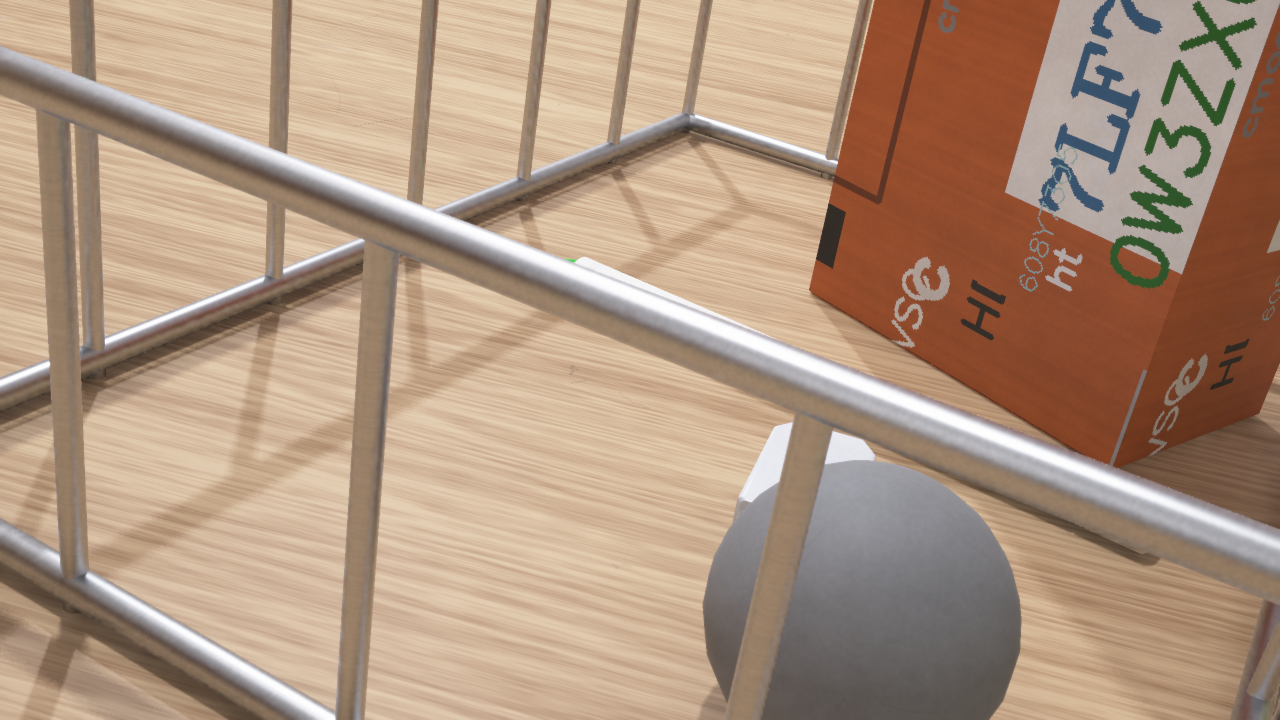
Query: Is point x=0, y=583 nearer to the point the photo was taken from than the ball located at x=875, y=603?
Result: Nope.
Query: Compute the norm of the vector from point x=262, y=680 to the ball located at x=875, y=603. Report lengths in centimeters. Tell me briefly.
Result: The Euclidean distance from point x=262, y=680 to the ball located at x=875, y=603 measures 8.1 cm.
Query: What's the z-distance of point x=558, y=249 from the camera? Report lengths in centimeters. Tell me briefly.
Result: In this image, the depth of point x=558, y=249 is roughly 34.0 cm.
